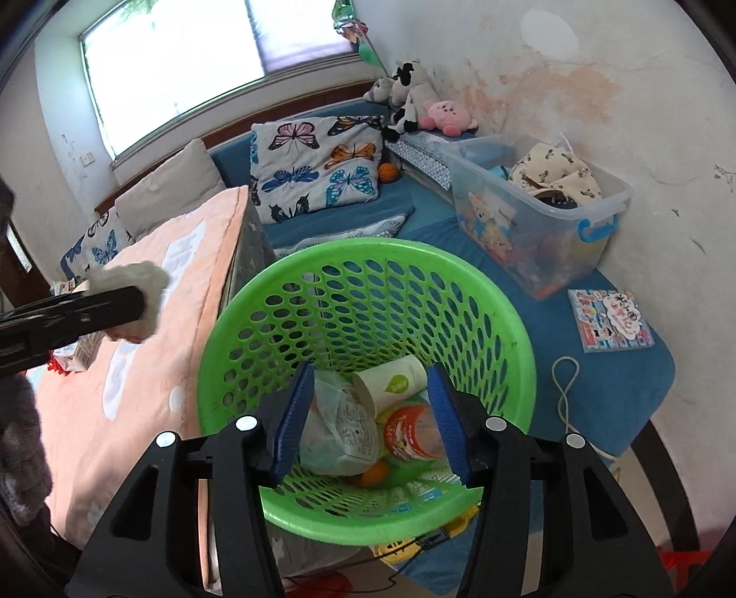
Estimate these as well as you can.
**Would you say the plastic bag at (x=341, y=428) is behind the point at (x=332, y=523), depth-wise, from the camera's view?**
yes

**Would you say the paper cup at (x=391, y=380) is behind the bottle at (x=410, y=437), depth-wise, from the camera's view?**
yes

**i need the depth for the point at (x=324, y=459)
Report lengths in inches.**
approx. 10.0 inches

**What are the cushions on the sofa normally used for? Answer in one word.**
Comfort

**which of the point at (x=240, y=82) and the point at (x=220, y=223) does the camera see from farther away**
the point at (x=240, y=82)

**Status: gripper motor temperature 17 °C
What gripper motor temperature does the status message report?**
The gripper motor temperature is 17 °C.

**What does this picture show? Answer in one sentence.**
A robot gripper is positioned over a green plastic basket holding a few items, in a room with a blue sofa and cushions.

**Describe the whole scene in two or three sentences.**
A green basket with holes in its sides sits in front of dark gripper fingers, with a cup, a plastic bag and other items inside it. Behind it is a blue sofa with butterfly-patterned cushions, stuffed toys and a clear storage bin. A bright window is at the upper left, and the wall on the right has worn, stained patches.

